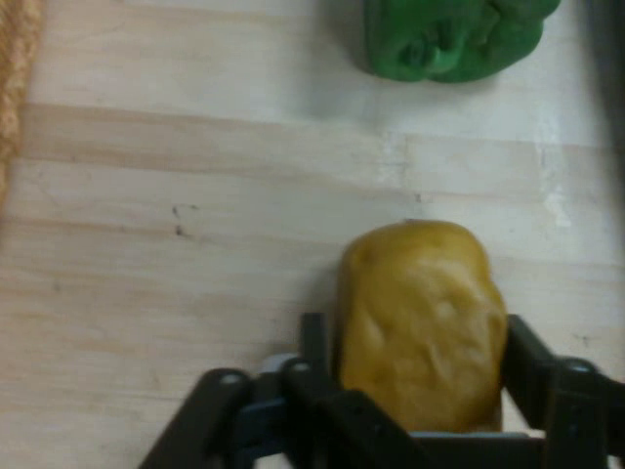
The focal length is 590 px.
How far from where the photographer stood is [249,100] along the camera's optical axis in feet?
0.778

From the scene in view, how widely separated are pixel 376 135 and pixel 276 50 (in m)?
0.054

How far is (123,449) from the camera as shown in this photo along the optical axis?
8.28 inches

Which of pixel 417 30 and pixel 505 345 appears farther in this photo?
pixel 417 30

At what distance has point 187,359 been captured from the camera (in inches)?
8.54

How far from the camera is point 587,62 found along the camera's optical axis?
0.800 ft

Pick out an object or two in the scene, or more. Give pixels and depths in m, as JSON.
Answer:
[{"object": "board", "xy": [196, 245], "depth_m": 0.225}, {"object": "potato", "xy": [420, 322], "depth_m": 0.156}]

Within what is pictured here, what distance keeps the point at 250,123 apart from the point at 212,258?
0.056m

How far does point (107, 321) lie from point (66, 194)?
5.2cm

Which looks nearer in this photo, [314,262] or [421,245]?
[421,245]

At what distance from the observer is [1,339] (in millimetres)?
217

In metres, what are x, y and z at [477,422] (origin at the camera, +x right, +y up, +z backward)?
(0.041, -0.048, -0.151)

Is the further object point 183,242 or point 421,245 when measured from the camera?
point 183,242

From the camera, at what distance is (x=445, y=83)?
240 millimetres

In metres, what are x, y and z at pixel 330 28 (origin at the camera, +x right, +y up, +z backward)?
(0.007, 0.084, -0.244)

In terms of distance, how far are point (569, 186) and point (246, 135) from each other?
0.128 meters

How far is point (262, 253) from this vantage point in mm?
225

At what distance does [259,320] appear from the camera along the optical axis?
22.0 centimetres
